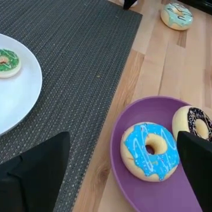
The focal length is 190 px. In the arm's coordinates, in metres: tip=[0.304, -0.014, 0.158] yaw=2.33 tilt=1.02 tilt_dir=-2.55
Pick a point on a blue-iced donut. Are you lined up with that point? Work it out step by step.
Blue-iced donut: pixel (149, 150)
Spot straight below the gripper: (82, 199)
Gap right in the picture ≈ 0.085 m
Gap up in the picture ≈ 0.062 m
Picture right, in the arm's axes = (cos(yaw), sin(yaw)) = (cos(2.33), sin(2.33)) = (-0.688, 0.725)
Picture up, in the arm's axes = (-sin(yaw), cos(yaw)) = (-0.725, -0.688)
Move = gap right × picture right + gap up × picture up = 0.085 × (-0.688, 0.725) + 0.062 × (-0.725, -0.688) = (-0.103, 0.019) m
New position = tip + move = (0.304, -0.014) + (-0.103, 0.019) = (0.201, 0.005) m
Distance to move = √((-0.103)² + 0.019²) = 0.105 m
Lined up (within 0.02 m)? 0.105 ≥ 0.02, so no
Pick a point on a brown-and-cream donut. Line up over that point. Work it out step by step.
Brown-and-cream donut: pixel (196, 124)
Spot straight below the gripper: (82, 199)
Gap right in the picture ≈ 0.148 m
Gap up in the picture ≈ 0.097 m
Picture right, in the arm's axes = (cos(yaw), sin(yaw)) = (cos(2.33), sin(2.33)) = (-0.688, 0.725)
Picture up, in the arm's axes = (-sin(yaw), cos(yaw)) = (-0.725, -0.688)
Move = gap right × picture right + gap up × picture up = 0.148 × (-0.688, 0.725) + 0.097 × (-0.725, -0.688) = (-0.172, 0.041) m
New position = tip + move = (0.304, -0.014) + (-0.172, 0.041) = (0.132, 0.027) m
Distance to move = √((-0.172)² + 0.041²) = 0.177 m
Already lined up (within 0.02 m)? 0.177 ≥ 0.02, so no
